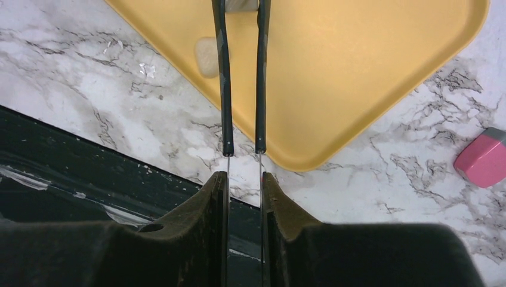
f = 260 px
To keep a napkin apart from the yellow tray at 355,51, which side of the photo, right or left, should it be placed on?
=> left
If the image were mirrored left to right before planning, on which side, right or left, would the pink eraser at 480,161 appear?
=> left
